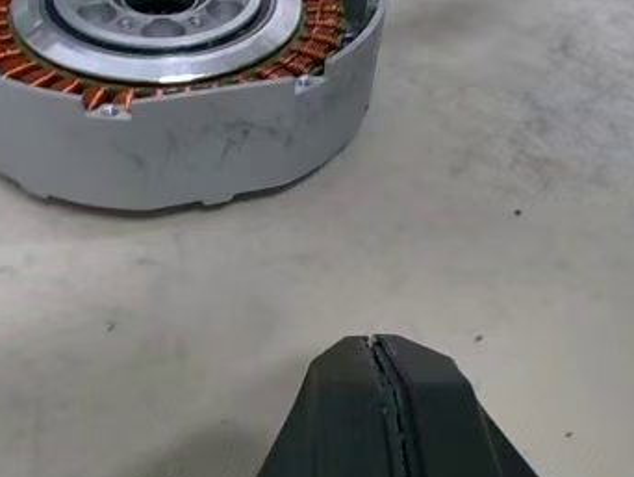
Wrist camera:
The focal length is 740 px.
Range to pixel <25, 69>, in inches? No need to be exact.
Answer: 5
how far pixel <215, 360> from pixel <501, 325>
Measure in inches. No need to be exact.
Answer: 2
Measure pixel <512, 327> to pixel <52, 238>, straight line. Measure in inches. No need to be exact.
Answer: 3
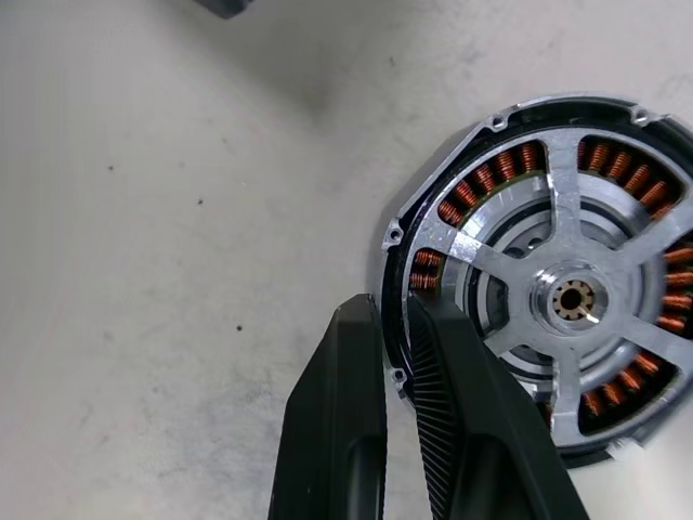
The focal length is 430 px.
Range to pixel <92, 21>, in inches? No need to be exact.
Answer: 4
how far pixel <541, 290> from pixel <379, 91>
Measure in inches. No need to be exact.
Answer: 3
Measure pixel <460, 274> to pixel <92, 21>, straight line. Measure in inches. No need to be exact.
Answer: 4
